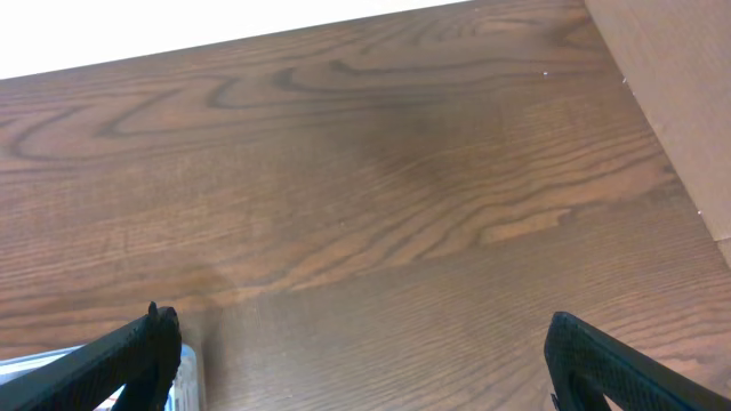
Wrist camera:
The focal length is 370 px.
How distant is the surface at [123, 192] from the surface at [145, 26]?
Approximately 0.206 m
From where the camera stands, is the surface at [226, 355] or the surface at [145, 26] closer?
The surface at [226, 355]
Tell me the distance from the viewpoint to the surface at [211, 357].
Approximately 0.381 m
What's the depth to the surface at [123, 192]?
Approximately 0.433 m
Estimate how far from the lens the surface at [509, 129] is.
Approximately 0.478 m
